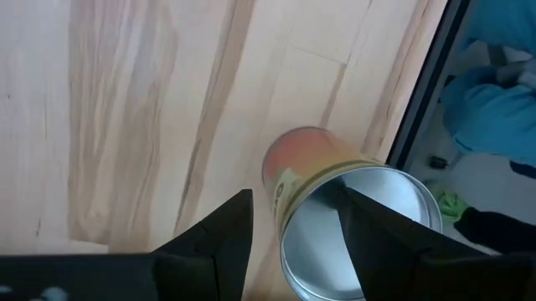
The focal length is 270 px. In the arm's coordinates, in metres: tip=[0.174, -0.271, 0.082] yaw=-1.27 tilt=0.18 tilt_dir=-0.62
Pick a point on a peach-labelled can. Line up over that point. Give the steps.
Peach-labelled can: pixel (306, 167)
Spot straight below the gripper: (295, 200)
Offset right in the image ≈ 0.007 m
Offset up in the image ≈ 0.010 m
Image right, in the arm's axes = (cos(yaw), sin(yaw)) = (cos(-1.27), sin(-1.27)) = (0.296, -0.955)
Image up, in the arm's axes = (-sin(yaw), cos(yaw)) = (0.955, 0.296)
Move = offset right × image right + offset up × image up = 0.007 × (0.296, -0.955) + 0.010 × (0.955, 0.296) = (0.012, -0.004) m
New position = tip + move = (0.174, -0.271) + (0.012, -0.004) = (0.186, -0.275) m
Length of the move = √(0.012² + (-0.004)²) = 0.013 m
Lined up to begin with (within 0.02 m)? 0.013 < 0.02, so yes
